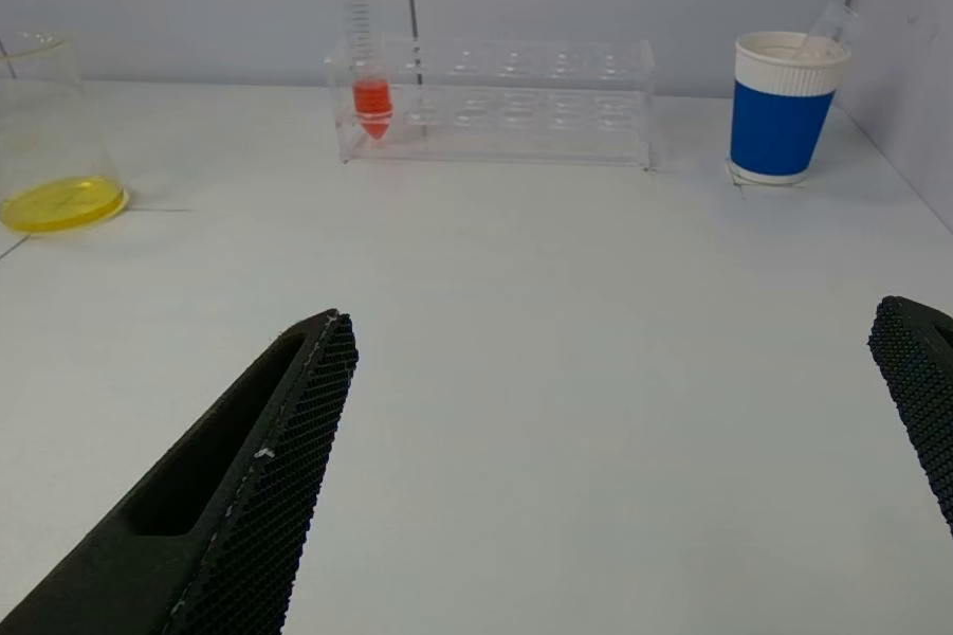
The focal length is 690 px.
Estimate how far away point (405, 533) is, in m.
0.259
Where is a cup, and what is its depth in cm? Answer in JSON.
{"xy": [788, 78], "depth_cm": 45.1}
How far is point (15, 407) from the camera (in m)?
0.308
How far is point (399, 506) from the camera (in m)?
0.269
